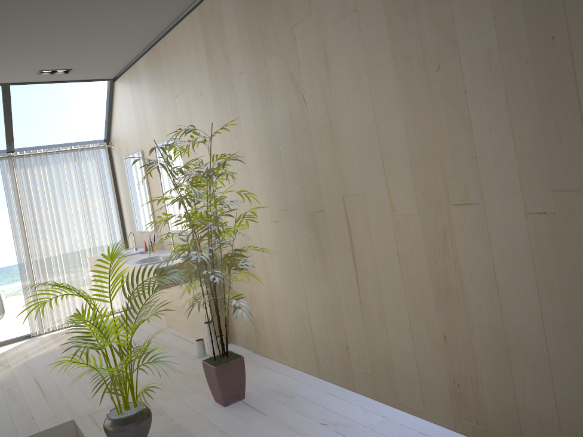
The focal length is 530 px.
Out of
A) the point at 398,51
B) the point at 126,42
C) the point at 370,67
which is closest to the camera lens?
the point at 398,51

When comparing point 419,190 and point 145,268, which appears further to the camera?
point 145,268

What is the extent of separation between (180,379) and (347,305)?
1544 mm

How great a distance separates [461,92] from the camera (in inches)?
85.0

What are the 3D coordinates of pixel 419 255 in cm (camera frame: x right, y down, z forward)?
(61, 18, 254)

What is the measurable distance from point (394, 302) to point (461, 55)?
1.27m

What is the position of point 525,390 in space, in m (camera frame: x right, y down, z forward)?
(0.95, 0.70, 2.20)

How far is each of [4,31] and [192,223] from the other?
2.31 m

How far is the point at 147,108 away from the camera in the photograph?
17.2ft

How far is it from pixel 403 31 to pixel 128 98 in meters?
4.08

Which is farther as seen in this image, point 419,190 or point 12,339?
point 12,339

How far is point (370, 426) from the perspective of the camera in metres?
2.76

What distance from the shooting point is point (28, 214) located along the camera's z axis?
5968 millimetres

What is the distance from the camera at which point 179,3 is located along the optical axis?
3.93m

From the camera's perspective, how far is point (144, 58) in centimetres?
506

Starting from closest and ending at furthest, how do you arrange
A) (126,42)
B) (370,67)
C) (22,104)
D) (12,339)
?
(370,67) < (126,42) < (12,339) < (22,104)

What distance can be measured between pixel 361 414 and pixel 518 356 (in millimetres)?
1021

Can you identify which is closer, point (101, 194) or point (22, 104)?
point (101, 194)

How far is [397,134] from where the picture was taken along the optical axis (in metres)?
2.50

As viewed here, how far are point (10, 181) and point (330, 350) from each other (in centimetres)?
444

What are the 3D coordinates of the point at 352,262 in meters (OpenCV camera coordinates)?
(0.34, 0.25, 2.98)

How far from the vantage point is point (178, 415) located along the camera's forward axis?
10.8 feet

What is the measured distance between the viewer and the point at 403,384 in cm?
282
